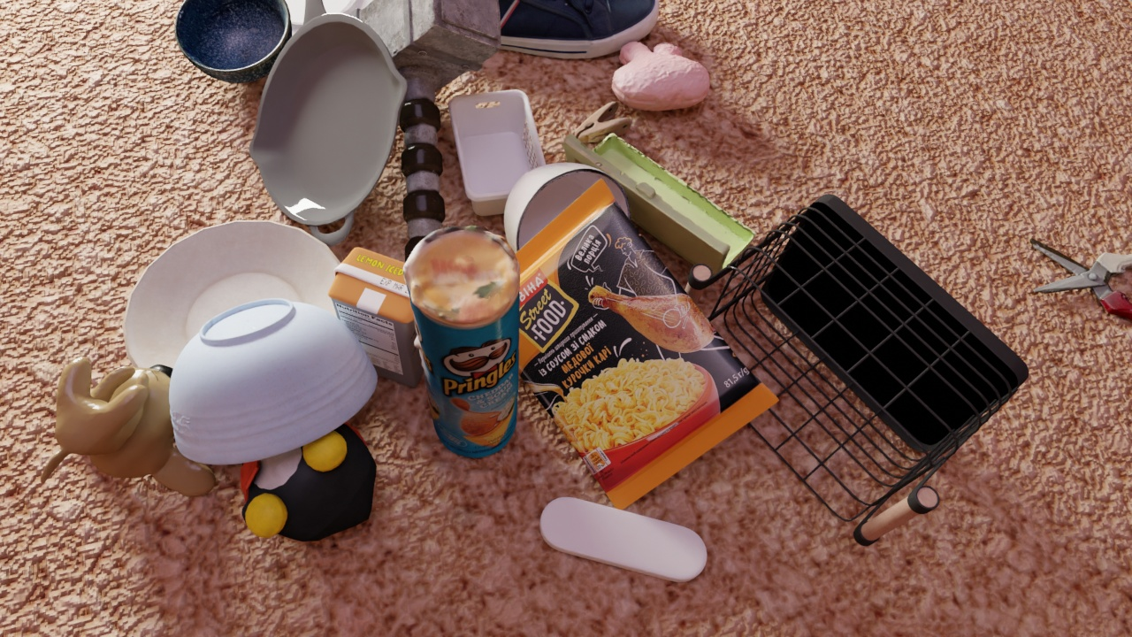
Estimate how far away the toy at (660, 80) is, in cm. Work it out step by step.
Edges: (612, 77), (709, 77)
True span ≈ 10.6 cm
Span in the image = 709 - 612 = 97 px
Focal length ≈ 810 px
Distance = focal length · true span / span in the image = 810 · 10.6 / 97 = 88.5 cm
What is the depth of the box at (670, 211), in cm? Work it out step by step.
Edges: (566, 137), (735, 256)
True span ≈ 20.1 cm
Span in the image = √((735 - 566)² + (256 - 137)²) = 207 px
Distance = focal length · true span / span in the image = 810 · 20.1 / 207 = 78.7 cm
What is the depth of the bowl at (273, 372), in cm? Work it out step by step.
Edges: (169, 381), (376, 381)
True span ≈ 15.1 cm
Span in the image = 376 - 169 = 207 px
Distance = focal length · true span / span in the image = 810 · 15.1 / 207 = 59.1 cm
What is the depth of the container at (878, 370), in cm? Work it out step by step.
Edges: (695, 266), (927, 512)
True span ≈ 27.4 cm
Span in the image = √((927 - 695)² + (512 - 266)²) = 338 px
Distance = focal length · true span / span in the image = 810 · 27.4 / 338 = 65.7 cm
